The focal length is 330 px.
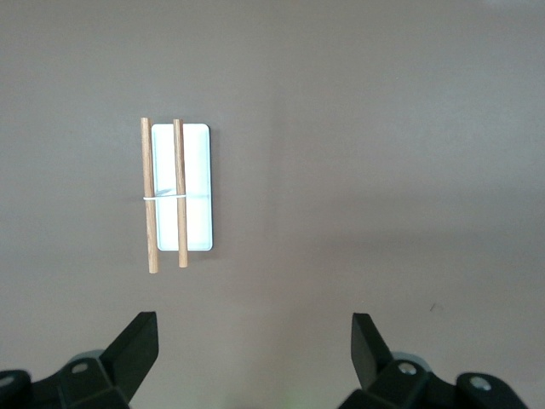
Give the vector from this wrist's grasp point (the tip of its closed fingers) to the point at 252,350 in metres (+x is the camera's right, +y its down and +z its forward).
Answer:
(-0.037, 0.233, 0.519)

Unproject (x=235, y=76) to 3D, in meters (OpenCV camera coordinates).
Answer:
(-0.073, -0.243, 0.606)

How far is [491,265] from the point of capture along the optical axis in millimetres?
663

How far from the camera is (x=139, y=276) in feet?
2.157

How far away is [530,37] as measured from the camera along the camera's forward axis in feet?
1.978

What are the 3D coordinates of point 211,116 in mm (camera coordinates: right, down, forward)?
(-119, -171, 616)

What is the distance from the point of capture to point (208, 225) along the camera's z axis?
63.9 centimetres

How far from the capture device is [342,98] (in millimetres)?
614

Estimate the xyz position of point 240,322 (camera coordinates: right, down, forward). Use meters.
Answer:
(-0.071, 0.234, 0.674)

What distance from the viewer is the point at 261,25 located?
0.594 metres

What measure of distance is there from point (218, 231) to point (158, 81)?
0.986ft

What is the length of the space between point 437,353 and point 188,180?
62.2 centimetres

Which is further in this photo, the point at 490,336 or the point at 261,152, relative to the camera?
the point at 490,336

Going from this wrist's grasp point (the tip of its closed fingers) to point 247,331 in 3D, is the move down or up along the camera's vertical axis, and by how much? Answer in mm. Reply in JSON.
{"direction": "down", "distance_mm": 190}

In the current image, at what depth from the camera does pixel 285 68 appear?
60.5 cm

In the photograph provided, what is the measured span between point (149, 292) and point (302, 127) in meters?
0.445

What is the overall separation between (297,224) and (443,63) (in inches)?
15.93

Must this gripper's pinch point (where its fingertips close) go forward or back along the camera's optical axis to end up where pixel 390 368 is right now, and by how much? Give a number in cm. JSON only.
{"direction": "back", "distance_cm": 5.8}

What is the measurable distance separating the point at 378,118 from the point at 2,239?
76.6 cm

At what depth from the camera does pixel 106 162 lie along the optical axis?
62.5 centimetres

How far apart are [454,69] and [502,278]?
1.397 ft

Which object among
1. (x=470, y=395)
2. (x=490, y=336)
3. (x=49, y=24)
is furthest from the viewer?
(x=490, y=336)

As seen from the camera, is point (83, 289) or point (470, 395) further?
point (83, 289)

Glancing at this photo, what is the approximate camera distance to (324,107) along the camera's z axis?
2.021 feet

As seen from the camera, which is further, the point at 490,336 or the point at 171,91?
the point at 490,336

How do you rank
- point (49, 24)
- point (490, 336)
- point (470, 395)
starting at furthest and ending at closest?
point (490, 336) → point (49, 24) → point (470, 395)

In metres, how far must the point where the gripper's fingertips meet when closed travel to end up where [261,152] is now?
0.492
